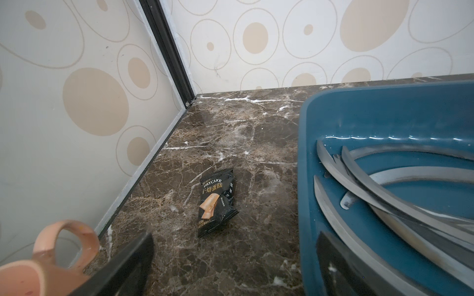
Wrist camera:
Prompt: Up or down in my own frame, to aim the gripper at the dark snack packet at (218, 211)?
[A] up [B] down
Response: [B]

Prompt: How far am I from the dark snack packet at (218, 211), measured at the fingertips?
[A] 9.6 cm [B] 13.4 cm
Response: [A]

